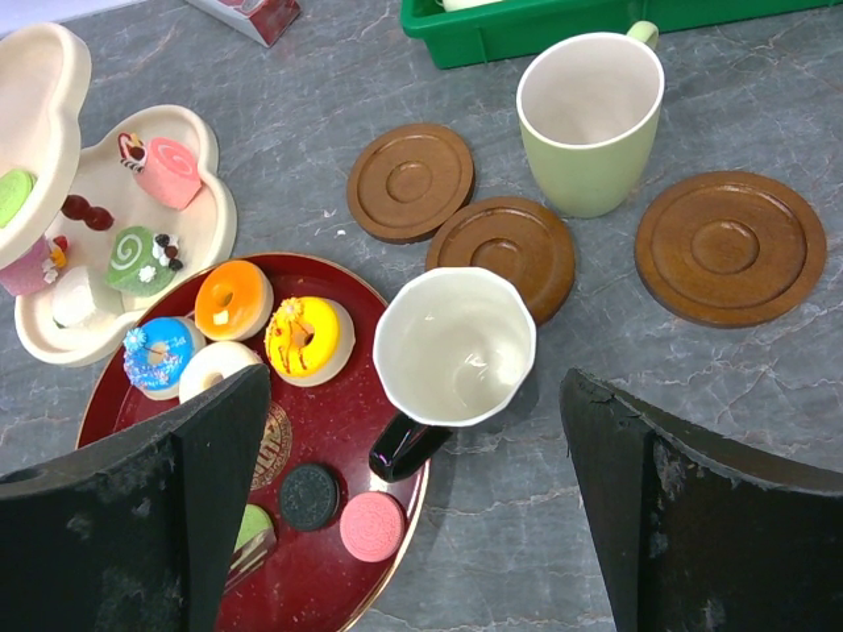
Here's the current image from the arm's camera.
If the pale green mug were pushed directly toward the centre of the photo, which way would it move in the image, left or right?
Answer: left
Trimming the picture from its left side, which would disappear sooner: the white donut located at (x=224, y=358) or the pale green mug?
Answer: the white donut
